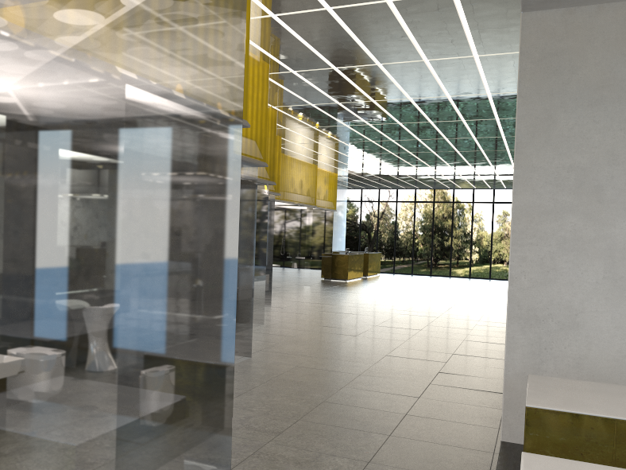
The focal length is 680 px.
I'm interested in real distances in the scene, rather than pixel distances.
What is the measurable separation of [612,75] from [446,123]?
12301mm

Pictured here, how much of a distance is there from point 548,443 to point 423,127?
16604 mm

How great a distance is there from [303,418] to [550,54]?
557 cm

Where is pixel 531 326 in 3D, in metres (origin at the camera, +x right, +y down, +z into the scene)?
(2.64, 1.14, 9.14)

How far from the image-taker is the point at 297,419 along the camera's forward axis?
9.35m

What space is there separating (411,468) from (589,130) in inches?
178

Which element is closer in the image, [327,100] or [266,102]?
[266,102]

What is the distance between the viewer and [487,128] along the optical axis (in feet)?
72.3

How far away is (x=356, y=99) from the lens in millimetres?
17388

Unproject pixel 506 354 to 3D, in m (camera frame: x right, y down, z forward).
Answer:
(2.37, 1.51, 9.21)

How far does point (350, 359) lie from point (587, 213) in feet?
21.2

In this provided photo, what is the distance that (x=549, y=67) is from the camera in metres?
9.12

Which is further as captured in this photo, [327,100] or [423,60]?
[327,100]

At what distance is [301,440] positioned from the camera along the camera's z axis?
839 centimetres

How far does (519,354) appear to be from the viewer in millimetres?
9171

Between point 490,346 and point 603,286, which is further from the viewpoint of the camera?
point 490,346

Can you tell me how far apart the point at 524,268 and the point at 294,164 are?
21.8 m

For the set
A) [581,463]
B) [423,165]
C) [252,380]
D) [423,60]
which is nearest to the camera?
[581,463]

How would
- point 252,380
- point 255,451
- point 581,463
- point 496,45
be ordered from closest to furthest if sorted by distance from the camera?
point 581,463
point 255,451
point 252,380
point 496,45

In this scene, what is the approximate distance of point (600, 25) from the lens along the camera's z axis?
898 cm

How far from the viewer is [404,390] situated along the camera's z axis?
38.6 feet

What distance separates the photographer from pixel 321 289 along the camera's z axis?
32.5 meters

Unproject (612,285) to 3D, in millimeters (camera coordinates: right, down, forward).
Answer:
(3443, 612, 8900)
